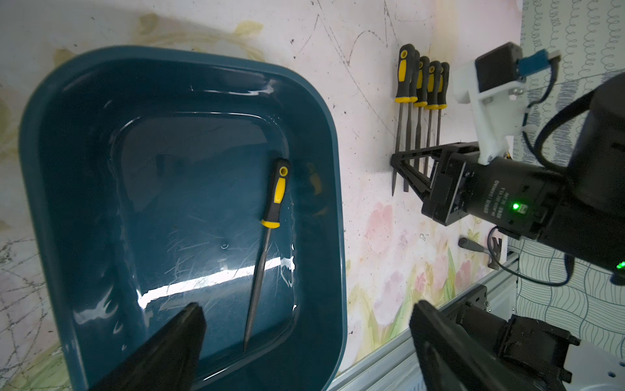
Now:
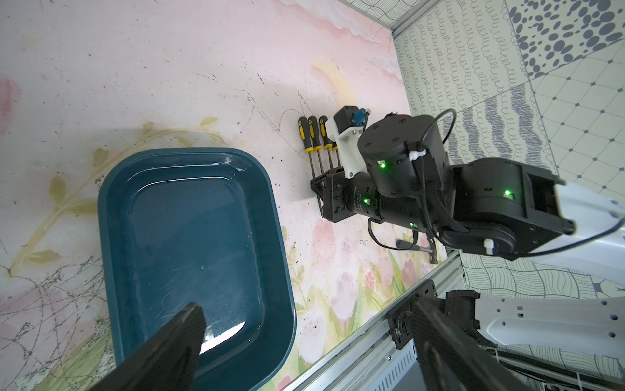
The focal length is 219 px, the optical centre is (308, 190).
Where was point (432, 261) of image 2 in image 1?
[490, 265]
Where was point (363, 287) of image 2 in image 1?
[412, 290]
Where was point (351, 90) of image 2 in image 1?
[454, 15]
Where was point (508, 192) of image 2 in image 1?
out of view
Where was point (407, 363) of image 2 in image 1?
hidden
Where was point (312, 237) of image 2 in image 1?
[367, 226]
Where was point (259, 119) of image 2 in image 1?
[324, 39]
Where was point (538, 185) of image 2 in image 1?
out of view
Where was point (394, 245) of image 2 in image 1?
[455, 243]
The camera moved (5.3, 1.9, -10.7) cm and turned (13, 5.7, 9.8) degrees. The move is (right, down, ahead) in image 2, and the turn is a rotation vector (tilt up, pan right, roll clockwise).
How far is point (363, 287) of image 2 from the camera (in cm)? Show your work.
Same point in image 1: (412, 290)
Lens distortion: small, but non-square pixels can throw off triangulation
Estimated depth ~ 43.7 cm
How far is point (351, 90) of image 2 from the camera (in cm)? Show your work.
Same point in image 1: (454, 15)
Lens distortion: small, but non-square pixels can throw off triangulation
Estimated depth ~ 53.8 cm
